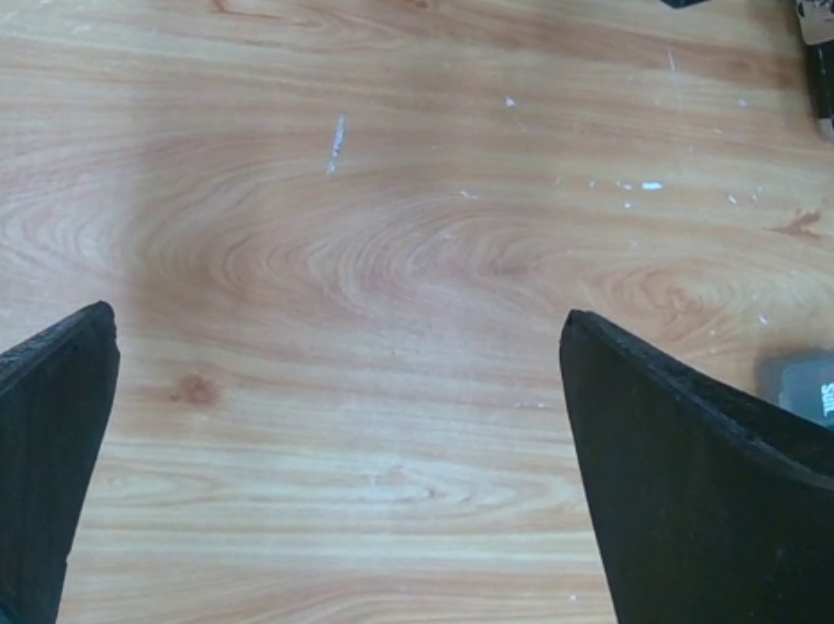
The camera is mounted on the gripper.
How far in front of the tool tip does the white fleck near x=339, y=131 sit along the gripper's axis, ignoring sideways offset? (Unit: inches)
5.2 inches more.
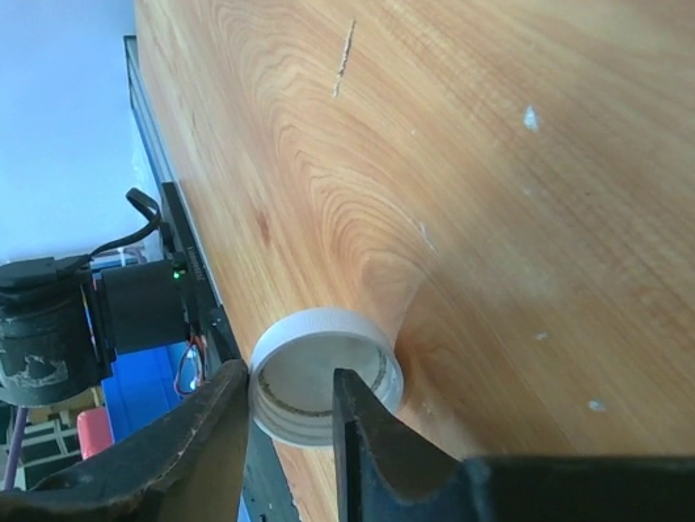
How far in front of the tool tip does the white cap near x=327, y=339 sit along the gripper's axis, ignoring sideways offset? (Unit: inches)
0.3 inches more.
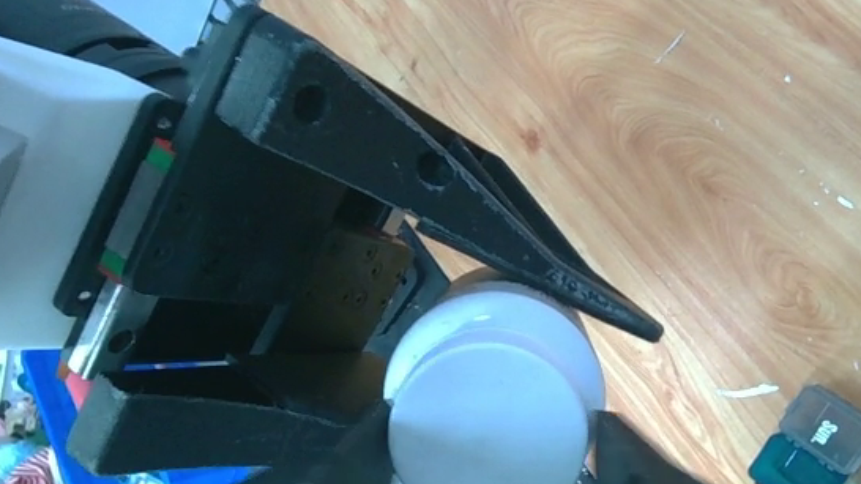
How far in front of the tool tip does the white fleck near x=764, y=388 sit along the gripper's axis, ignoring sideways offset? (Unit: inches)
4.9 inches more.
